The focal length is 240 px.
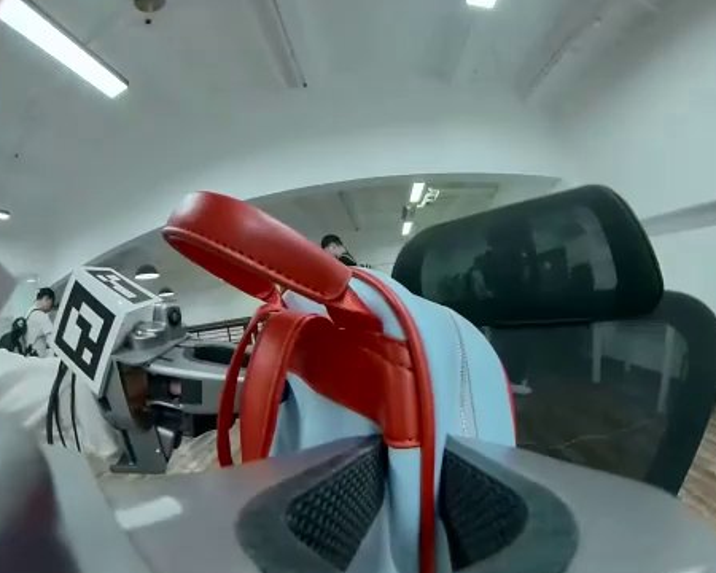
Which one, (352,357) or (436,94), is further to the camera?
(436,94)

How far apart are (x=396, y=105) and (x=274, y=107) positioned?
1.310m

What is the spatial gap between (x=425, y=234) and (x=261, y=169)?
8.299 ft

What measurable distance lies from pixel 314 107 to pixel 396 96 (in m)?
0.865

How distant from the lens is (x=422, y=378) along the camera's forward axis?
9.3 cm

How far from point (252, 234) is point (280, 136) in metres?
2.837

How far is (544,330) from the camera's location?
249 mm

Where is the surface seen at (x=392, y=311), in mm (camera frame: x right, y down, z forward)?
(15, 11, 108)

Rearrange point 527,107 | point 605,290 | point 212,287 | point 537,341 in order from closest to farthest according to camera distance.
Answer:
1. point 605,290
2. point 537,341
3. point 527,107
4. point 212,287

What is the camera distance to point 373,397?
0.343 feet

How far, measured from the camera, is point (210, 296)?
6713 mm

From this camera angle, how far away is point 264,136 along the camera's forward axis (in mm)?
2379

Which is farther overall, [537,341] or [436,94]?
[436,94]

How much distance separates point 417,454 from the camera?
0.083 meters

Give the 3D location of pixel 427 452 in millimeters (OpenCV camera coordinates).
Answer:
(26, 69, 82)

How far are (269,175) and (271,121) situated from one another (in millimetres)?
661

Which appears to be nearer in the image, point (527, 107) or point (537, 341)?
point (537, 341)

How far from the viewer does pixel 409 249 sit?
1.220 feet

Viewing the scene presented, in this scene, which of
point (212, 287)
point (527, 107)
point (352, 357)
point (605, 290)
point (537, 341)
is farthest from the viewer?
point (212, 287)

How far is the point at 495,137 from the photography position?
2099mm

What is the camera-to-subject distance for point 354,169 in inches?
88.56

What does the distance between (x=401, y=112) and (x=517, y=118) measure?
4.298ft

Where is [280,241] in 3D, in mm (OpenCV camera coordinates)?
(-35, -20, 109)
